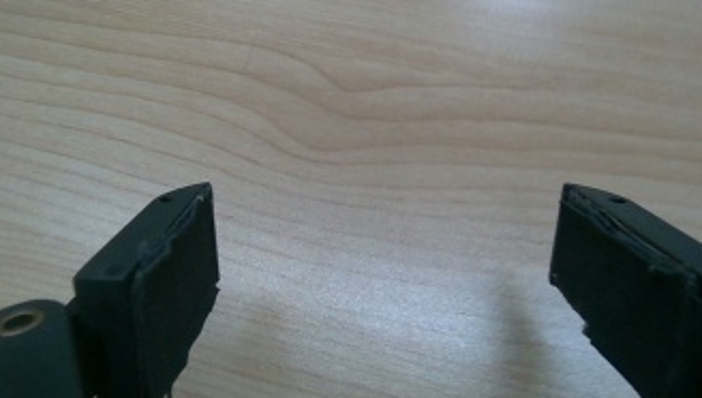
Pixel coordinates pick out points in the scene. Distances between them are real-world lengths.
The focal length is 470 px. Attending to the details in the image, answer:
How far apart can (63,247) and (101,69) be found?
69mm

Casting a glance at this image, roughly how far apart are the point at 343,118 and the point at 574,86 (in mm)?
76

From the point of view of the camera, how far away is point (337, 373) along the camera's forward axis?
0.114 metres

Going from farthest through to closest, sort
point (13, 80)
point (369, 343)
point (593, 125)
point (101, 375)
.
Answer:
point (13, 80) → point (593, 125) → point (369, 343) → point (101, 375)

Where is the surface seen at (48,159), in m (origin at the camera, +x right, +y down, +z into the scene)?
(-0.098, -0.013, 0.147)

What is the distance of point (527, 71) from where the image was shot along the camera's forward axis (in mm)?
155

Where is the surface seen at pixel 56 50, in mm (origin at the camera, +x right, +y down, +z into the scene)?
(-111, -56, 171)

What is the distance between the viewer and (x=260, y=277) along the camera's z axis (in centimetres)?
12.6

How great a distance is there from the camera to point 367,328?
0.118m

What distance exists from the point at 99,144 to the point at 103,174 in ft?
0.041

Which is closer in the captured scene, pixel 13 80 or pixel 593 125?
pixel 593 125

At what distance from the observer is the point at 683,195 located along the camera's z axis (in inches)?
5.18

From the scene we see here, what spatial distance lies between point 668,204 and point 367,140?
0.088 m

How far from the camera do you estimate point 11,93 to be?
162mm

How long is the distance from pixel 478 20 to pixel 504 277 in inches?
3.78

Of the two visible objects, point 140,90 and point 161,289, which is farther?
point 140,90

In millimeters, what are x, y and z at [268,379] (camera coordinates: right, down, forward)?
(-20, 44, 114)

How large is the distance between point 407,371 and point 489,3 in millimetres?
134

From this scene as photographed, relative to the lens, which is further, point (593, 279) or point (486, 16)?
point (486, 16)

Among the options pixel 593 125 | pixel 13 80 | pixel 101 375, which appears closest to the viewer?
pixel 101 375

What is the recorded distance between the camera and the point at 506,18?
6.57 inches

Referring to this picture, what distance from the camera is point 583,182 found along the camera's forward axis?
135 millimetres

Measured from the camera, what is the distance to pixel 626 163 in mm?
137
